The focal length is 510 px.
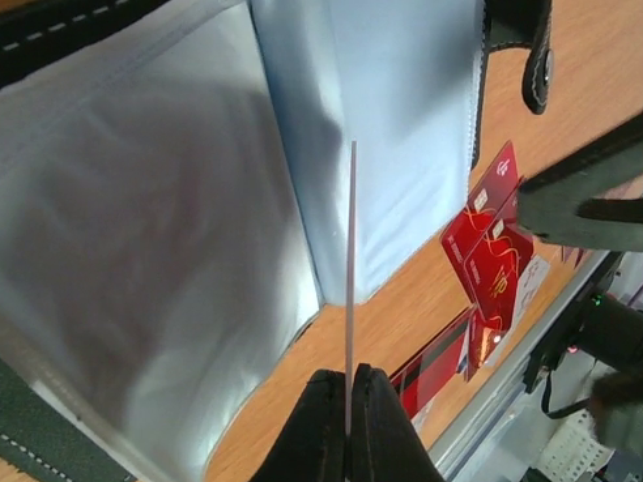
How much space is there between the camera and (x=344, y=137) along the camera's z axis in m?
0.108

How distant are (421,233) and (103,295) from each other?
0.324 ft

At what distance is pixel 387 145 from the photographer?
0.121 m

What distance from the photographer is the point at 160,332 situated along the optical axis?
9.6 centimetres

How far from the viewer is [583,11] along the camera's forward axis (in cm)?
20.4

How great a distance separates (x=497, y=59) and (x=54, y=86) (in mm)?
148

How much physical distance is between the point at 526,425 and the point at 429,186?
0.555 m

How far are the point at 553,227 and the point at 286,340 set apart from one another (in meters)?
0.073

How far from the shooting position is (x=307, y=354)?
169 mm

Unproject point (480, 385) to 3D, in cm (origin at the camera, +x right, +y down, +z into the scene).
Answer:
(11.8, 10.7, 37.8)

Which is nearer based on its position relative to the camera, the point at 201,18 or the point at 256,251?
the point at 201,18

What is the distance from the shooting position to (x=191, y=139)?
0.083 metres

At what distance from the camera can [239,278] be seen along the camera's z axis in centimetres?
10.7

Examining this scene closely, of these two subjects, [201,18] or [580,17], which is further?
[580,17]

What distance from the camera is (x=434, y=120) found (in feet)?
0.436

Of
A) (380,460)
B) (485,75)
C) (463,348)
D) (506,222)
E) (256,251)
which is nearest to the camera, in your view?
(380,460)

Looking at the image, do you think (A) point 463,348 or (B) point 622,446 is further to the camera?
(A) point 463,348

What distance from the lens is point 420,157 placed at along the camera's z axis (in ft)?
0.444

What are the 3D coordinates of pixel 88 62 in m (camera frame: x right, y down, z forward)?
(-0.030, -0.023, 0.065)

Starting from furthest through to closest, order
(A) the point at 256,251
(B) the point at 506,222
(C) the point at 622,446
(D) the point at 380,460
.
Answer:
(B) the point at 506,222, (A) the point at 256,251, (C) the point at 622,446, (D) the point at 380,460

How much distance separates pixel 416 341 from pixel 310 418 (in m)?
0.171

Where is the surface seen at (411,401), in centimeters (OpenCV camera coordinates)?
(4.6, 8.2, 26.5)
